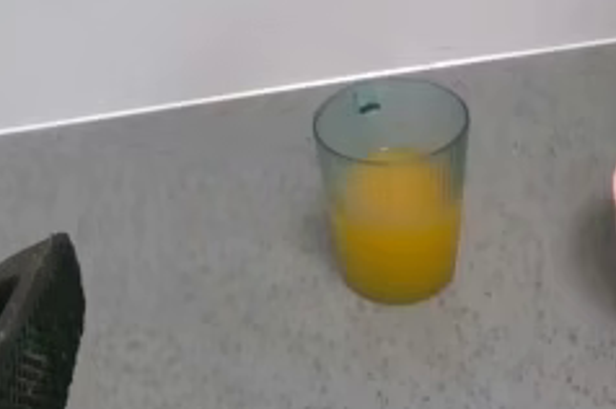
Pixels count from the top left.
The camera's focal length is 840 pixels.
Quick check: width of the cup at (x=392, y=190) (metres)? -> 0.074 metres
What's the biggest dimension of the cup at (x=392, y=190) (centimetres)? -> 13.0 centimetres
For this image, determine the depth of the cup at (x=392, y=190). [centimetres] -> 43.6 centimetres
